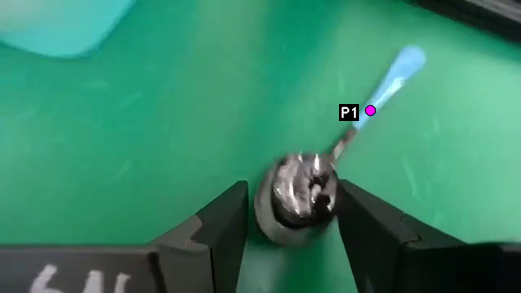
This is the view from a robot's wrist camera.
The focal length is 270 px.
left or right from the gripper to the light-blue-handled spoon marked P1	right
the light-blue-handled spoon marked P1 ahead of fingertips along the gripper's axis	5.2 centimetres
